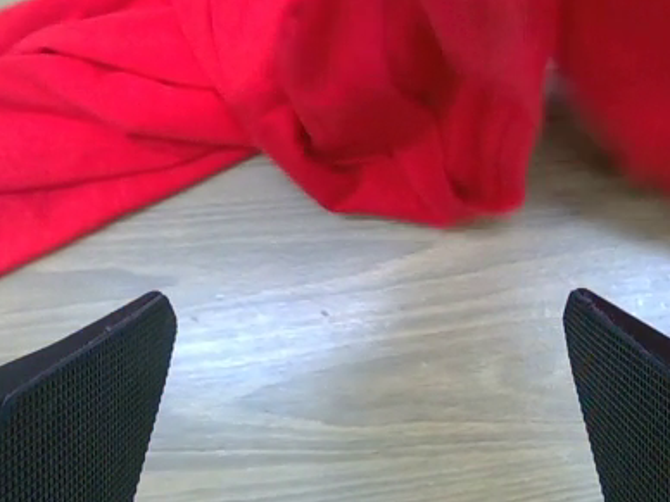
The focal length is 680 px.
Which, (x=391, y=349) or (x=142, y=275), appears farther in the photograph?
(x=142, y=275)

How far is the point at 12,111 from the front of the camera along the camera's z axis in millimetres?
380

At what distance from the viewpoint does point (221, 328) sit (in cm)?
35.0

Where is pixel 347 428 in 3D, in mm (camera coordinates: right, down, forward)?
(7, 84, 325)

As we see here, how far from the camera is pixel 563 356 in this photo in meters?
0.306

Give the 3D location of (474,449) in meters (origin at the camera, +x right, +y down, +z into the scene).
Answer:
(0.064, 0.090, 0.309)

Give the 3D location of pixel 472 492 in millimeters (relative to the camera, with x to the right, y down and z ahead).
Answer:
(62, 109, 306)

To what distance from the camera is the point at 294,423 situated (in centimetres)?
33.2

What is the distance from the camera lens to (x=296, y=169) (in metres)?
0.329

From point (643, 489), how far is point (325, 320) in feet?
0.788

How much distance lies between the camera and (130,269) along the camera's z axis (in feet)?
1.210

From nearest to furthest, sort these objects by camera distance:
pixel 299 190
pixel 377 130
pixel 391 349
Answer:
pixel 377 130 → pixel 391 349 → pixel 299 190

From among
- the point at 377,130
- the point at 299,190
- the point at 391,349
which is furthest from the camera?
the point at 299,190

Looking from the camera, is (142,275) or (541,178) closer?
(541,178)

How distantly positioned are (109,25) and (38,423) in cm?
30.7

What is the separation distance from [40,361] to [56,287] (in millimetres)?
288

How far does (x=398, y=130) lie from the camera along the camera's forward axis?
30.2 centimetres

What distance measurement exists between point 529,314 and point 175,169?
197 millimetres

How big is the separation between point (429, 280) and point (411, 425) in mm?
68

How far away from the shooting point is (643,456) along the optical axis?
10.3cm

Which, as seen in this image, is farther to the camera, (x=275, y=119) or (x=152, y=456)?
(x=152, y=456)

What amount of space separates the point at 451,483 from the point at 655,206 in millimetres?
160

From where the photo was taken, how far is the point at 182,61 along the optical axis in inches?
13.81
